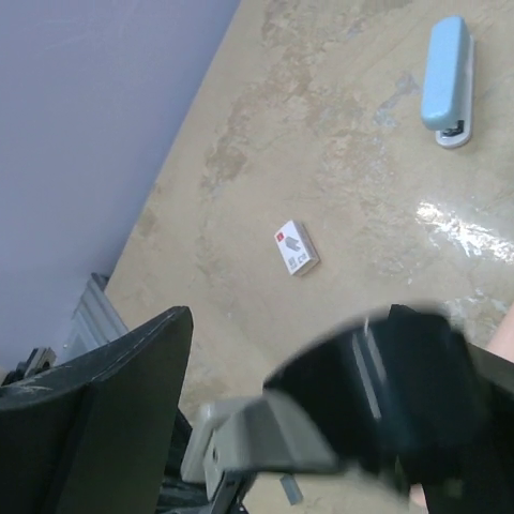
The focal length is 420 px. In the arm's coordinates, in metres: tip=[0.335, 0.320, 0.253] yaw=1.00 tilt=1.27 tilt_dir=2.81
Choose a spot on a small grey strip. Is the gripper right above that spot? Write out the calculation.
Small grey strip: at (289, 489)
Where the gripper would land: (479, 358)
Error right in the image ≈ -0.192 m
Error up in the image ≈ -0.114 m
Image right, in the arm's axes = (cos(yaw), sin(yaw)) = (cos(1.00), sin(1.00)) = (0.540, 0.841)
Image up, in the arm's axes = (-sin(yaw), cos(yaw)) = (-0.841, 0.540)
Move = error right · image right + error up · image up = -0.192 · (0.540, 0.841) + (-0.114) · (-0.841, 0.540) = (-0.008, -0.223) m
Target = tip + move = (0.335, 0.320) + (-0.008, -0.223) = (0.327, 0.097) m
Distance to move = √((-0.008)² + (-0.223)²) = 0.223 m
Lined up (within 0.02 m)? 0.223 ≥ 0.02, so no
